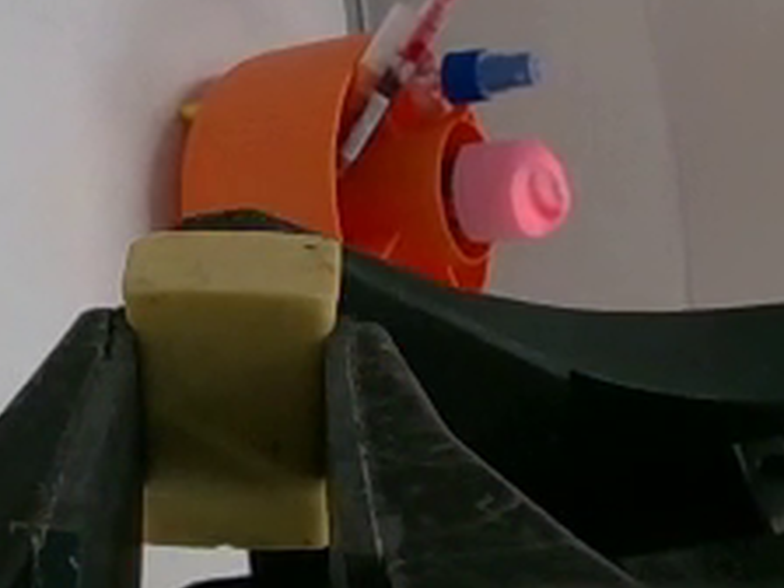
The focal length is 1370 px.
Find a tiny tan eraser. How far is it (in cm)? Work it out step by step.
Position in the image: (229, 313)
Edge pixels: (231, 232), (231, 544)
Size in pixels = 544 - 232 = 312 px
True size ≈ 3.4 cm
Distance from the camera = focal length * true size / size in pixels = 1370 * 3.4 / 312 = 14.9 cm
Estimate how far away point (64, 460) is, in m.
0.101
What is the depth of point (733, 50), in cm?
73.9
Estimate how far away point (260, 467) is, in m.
0.143
